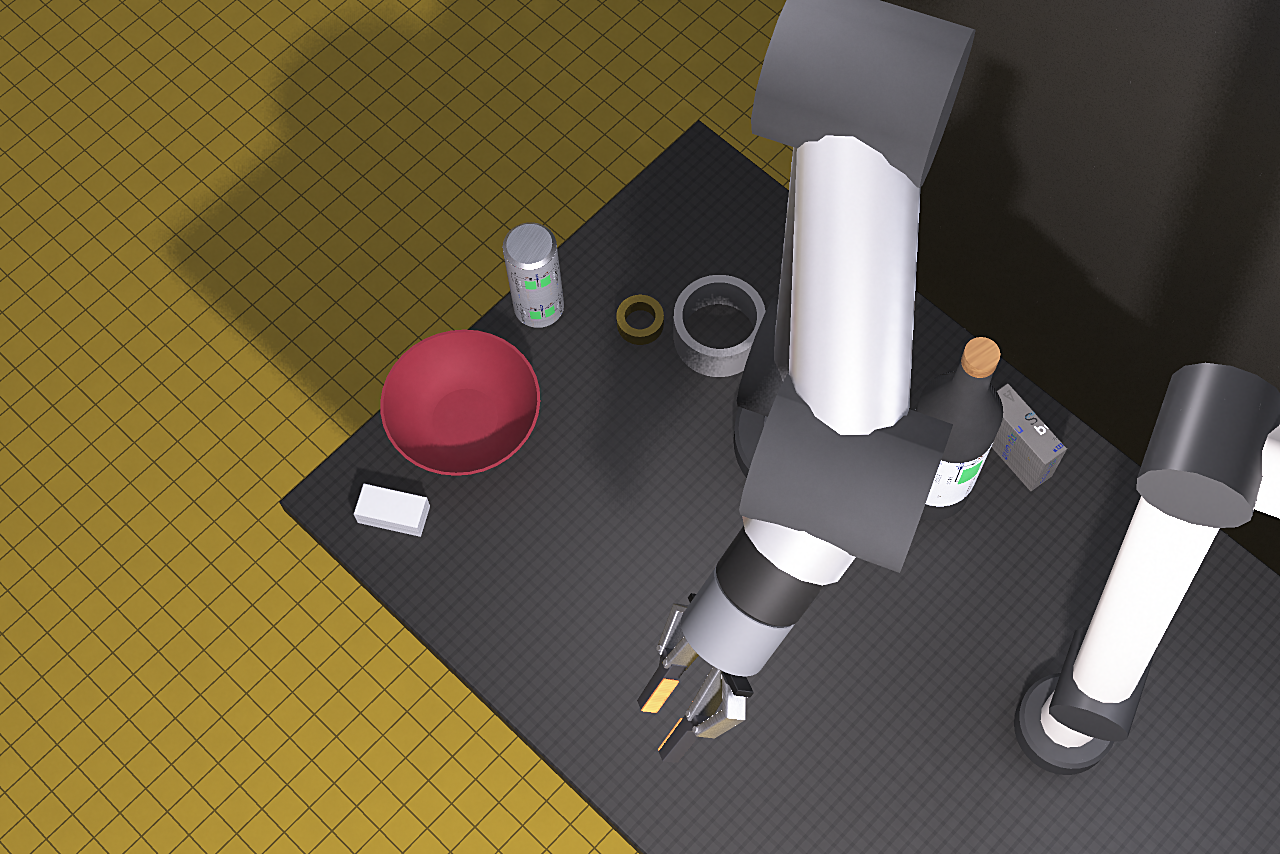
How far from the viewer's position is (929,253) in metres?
2.304

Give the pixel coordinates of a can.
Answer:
(534,274)

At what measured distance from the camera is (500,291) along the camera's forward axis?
2.543 metres

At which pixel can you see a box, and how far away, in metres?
(392, 510), 1.664 metres

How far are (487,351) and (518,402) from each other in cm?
6.2

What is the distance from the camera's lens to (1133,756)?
1582mm

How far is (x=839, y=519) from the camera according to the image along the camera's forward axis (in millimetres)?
1116

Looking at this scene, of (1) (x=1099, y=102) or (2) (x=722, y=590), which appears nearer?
(2) (x=722, y=590)

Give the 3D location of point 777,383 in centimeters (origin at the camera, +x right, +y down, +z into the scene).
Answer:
(12.3, -3.9, 151.7)

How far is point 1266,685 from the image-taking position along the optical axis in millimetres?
1607

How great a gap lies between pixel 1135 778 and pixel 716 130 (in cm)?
137.8

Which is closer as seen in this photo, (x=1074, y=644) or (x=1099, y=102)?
(x=1074, y=644)

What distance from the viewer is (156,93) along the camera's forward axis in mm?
2696

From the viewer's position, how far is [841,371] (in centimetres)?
110.4

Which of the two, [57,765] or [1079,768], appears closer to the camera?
[1079,768]

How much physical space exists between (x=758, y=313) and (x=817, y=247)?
0.622 m

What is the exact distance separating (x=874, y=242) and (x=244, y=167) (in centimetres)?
175.4

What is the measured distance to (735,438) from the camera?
1.683 meters

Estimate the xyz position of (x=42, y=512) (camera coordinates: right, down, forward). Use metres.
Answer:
(-0.852, 0.122, 2.414)
